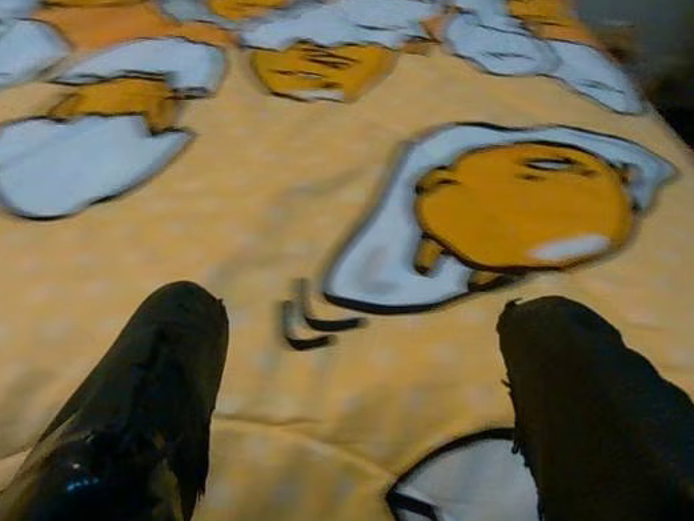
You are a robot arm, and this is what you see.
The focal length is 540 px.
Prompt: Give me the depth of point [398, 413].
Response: 9.5 in.

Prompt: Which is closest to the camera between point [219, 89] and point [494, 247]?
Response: Point [494, 247].

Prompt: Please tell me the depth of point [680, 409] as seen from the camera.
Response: 2.6 in.

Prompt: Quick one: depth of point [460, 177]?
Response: 13.6 in.

